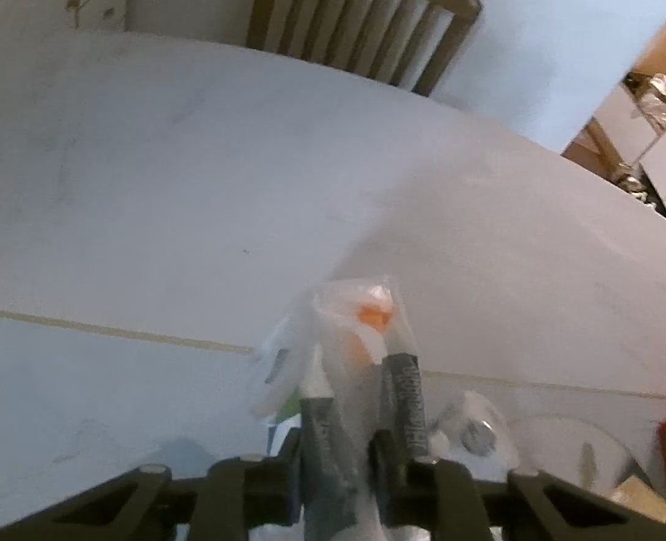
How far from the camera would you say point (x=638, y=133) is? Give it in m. 2.226 meters or so.
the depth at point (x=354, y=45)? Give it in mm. It's roughly 958 millimeters from the lens.
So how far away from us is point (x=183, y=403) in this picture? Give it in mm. 209 millimeters, roughly.
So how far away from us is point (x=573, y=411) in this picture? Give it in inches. Somewhere near 11.0 inches.
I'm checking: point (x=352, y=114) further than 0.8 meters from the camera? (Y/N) N
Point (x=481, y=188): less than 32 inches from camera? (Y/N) Y
